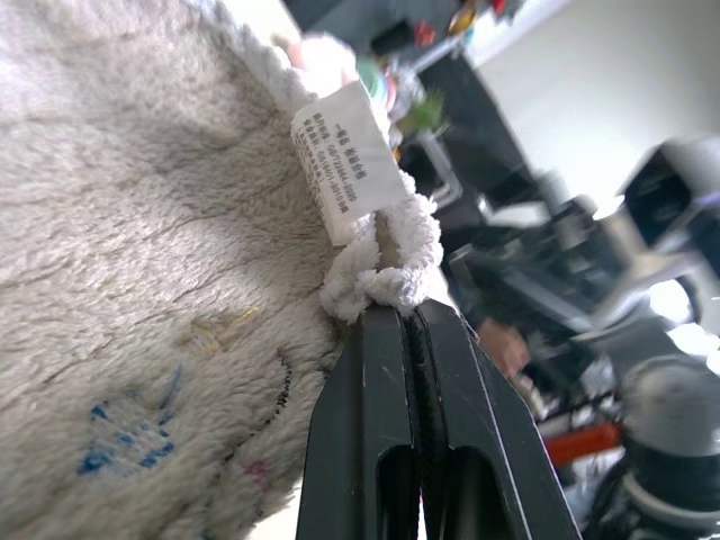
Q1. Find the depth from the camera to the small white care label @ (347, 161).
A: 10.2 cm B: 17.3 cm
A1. A

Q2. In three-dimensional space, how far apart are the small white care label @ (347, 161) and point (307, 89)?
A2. 2.7 cm.

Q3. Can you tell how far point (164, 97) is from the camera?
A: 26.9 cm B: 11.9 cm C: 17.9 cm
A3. B

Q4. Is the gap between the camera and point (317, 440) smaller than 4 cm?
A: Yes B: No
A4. B

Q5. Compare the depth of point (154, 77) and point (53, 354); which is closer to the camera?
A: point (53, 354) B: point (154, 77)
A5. A

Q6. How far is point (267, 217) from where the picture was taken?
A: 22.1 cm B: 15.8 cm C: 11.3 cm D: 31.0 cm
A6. C

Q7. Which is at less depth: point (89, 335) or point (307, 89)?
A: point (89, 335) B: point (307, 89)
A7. A

